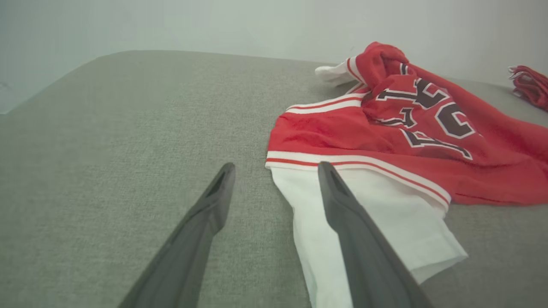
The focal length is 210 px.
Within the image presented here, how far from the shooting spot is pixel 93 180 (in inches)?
6.66

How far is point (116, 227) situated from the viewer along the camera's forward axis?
0.148m

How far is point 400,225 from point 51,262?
245 mm

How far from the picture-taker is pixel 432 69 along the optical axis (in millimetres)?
629

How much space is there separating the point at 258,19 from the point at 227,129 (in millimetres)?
452

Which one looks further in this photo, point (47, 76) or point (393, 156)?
point (47, 76)

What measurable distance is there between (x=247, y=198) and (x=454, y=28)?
0.768 meters

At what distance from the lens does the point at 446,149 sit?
194 millimetres

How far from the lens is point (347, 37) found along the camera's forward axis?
565 mm

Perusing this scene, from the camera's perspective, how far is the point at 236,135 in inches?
8.54

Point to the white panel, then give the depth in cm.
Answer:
(385, 217), 15.8 cm

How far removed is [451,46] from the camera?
0.589 metres

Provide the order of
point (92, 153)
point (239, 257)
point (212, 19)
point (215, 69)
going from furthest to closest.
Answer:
1. point (212, 19)
2. point (215, 69)
3. point (92, 153)
4. point (239, 257)

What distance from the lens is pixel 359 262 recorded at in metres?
0.065

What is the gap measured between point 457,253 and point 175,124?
10.61 inches

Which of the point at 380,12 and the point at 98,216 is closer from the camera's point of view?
the point at 98,216

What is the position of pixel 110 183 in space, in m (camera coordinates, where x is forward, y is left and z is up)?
(0.169, 0.136, -0.017)

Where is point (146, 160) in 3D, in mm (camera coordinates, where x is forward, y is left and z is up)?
(187, 117, 2)
